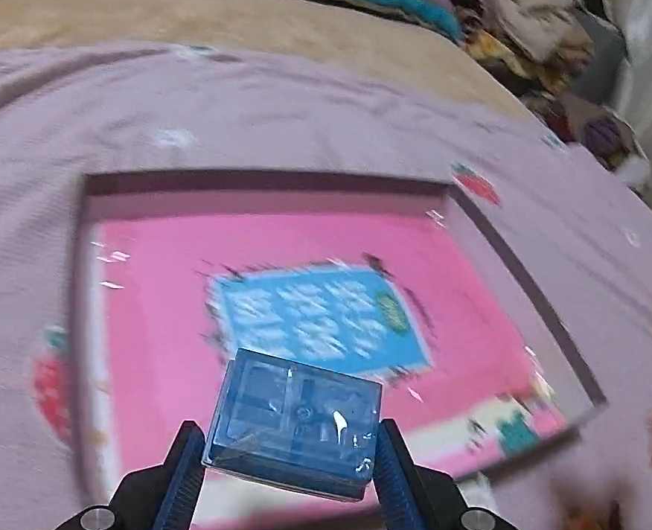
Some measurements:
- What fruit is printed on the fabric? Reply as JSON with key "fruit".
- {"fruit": "strawberry"}
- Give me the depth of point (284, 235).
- ~32.5 centimeters
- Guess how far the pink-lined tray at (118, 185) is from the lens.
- ~27.6 centimeters
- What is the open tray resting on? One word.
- Cloth
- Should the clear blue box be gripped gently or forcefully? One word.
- Gently
